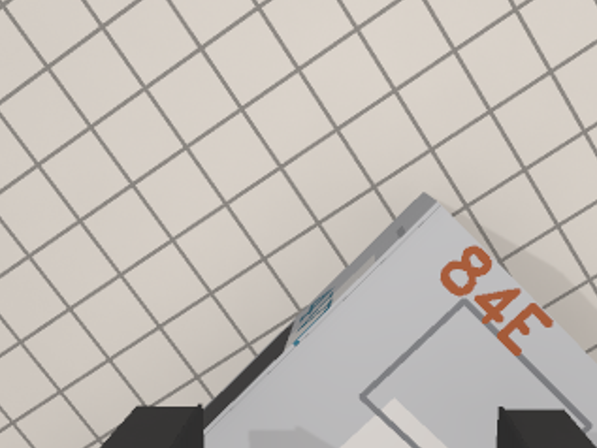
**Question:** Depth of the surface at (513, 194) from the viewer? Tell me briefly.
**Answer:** Estimated at 148 millimeters.

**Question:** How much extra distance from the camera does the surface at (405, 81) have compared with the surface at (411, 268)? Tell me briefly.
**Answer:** By about 23 millimeters.

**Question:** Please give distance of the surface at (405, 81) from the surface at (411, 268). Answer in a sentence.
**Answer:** They're about 53 millimeters apart.

